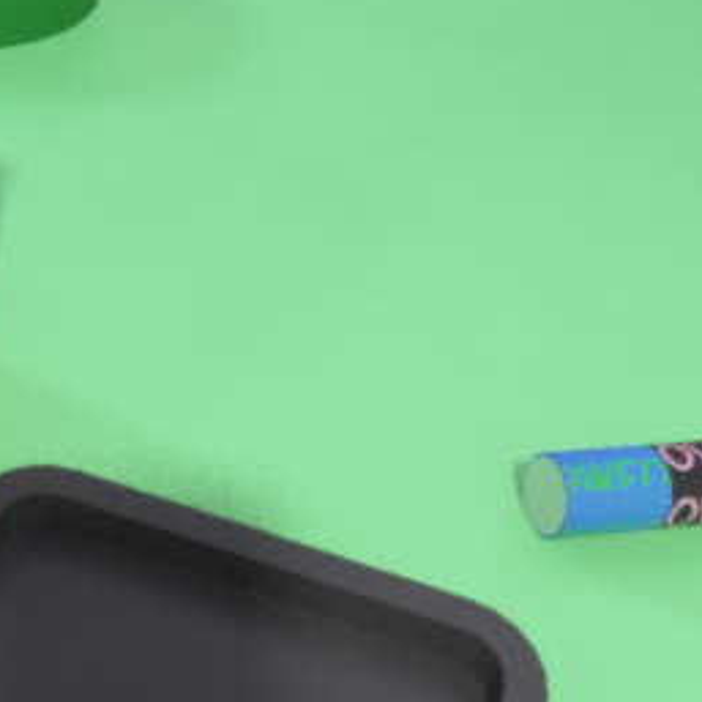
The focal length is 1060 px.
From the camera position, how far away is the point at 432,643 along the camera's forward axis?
0.149 meters

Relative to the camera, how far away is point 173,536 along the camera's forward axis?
14.9 cm

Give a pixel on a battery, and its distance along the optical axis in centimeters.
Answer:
(673,484), 17.6 centimeters

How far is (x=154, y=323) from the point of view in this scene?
0.202 meters

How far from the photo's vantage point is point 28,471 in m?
0.152

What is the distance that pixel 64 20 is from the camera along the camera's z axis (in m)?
0.294

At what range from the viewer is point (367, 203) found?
0.254 m

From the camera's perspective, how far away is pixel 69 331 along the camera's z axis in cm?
19.5
